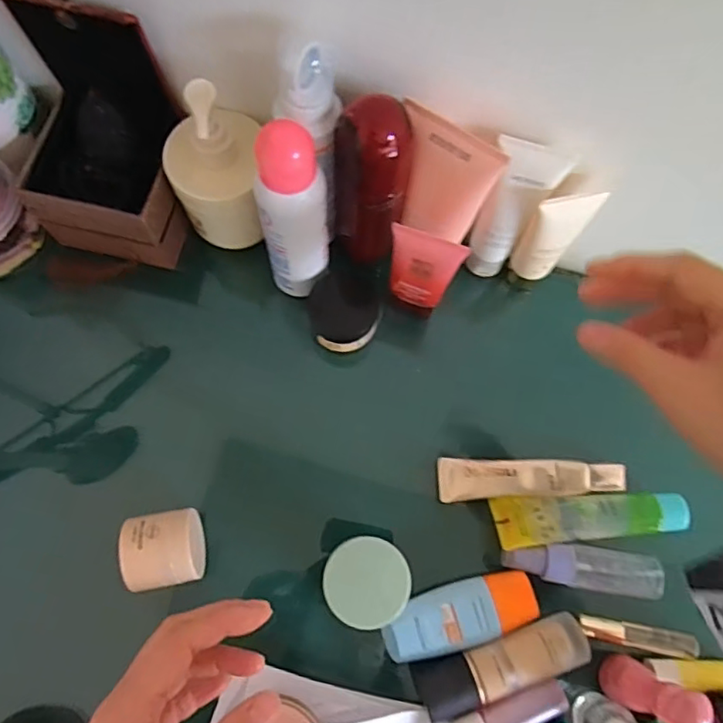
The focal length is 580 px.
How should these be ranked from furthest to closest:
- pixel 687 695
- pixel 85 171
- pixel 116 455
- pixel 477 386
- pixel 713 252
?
pixel 116 455, pixel 713 252, pixel 477 386, pixel 85 171, pixel 687 695

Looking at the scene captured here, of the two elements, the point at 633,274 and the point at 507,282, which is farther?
the point at 507,282

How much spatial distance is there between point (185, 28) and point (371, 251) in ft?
0.68

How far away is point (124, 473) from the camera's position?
1.09 metres

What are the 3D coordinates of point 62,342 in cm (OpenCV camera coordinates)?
(-47.7, -3.0, 92.3)

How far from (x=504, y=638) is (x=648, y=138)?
30.34 inches

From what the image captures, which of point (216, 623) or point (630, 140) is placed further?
point (630, 140)

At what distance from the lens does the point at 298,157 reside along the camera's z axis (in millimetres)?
342

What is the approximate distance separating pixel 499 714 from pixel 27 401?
85.0 cm

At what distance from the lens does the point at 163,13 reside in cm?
37.1

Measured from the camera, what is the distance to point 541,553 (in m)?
0.42

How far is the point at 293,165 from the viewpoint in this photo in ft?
1.12

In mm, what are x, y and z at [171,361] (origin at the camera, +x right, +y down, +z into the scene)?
(-349, 1, 1060)

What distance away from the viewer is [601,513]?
0.42 meters

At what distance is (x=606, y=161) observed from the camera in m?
0.91

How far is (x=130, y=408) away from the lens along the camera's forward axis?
42.17 inches

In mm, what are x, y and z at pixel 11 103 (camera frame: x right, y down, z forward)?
(-265, -196, 438)

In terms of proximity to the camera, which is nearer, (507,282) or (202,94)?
(202,94)

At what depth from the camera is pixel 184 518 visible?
0.40m

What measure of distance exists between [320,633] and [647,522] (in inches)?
19.89

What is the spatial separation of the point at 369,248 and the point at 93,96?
240 millimetres

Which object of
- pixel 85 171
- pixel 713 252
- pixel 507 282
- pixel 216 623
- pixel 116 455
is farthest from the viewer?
pixel 116 455

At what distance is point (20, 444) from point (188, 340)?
31.8cm
